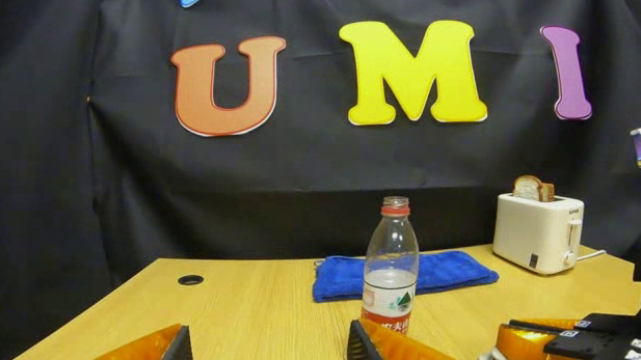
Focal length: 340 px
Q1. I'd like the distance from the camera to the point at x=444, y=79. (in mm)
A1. 702mm

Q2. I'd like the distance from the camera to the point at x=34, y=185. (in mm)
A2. 530mm

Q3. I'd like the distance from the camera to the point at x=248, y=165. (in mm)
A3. 726mm

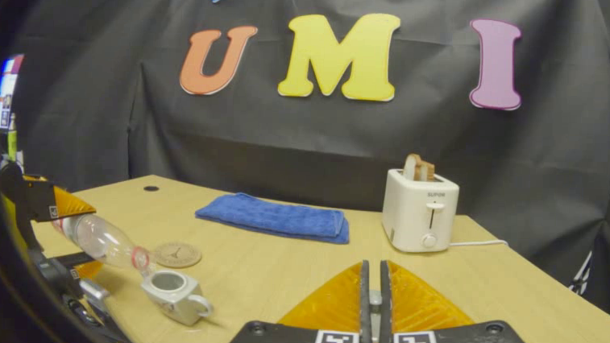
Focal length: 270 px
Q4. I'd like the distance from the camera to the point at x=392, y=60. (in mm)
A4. 616mm

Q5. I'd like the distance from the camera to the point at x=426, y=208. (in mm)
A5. 440mm

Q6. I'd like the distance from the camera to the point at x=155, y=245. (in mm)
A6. 415mm

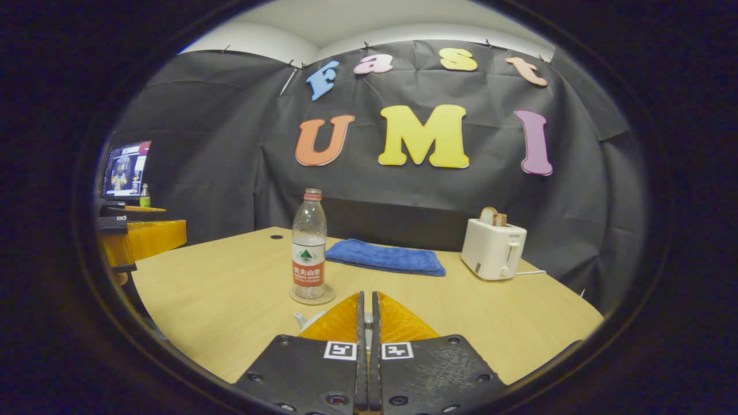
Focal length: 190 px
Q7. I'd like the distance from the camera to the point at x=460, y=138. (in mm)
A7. 552mm

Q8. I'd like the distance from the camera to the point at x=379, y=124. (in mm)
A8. 676mm

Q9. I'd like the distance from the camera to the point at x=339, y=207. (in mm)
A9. 776mm

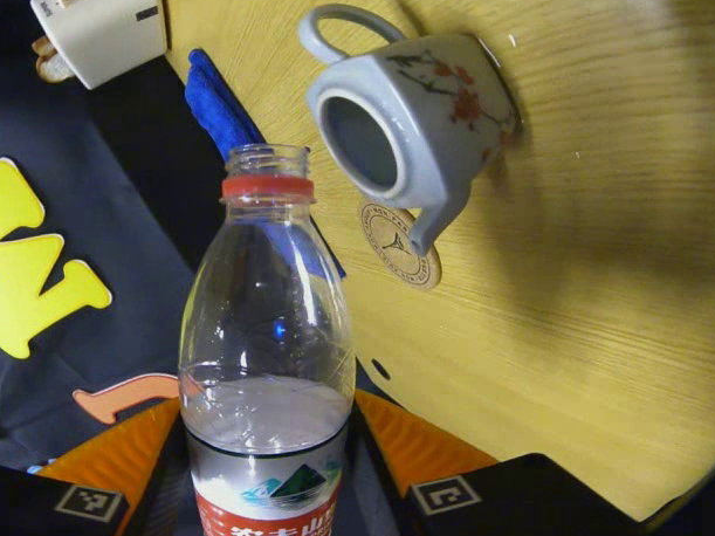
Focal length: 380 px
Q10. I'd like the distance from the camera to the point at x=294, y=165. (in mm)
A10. 103mm

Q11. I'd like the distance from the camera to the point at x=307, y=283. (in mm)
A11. 103mm

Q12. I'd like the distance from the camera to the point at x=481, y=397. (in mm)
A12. 364mm

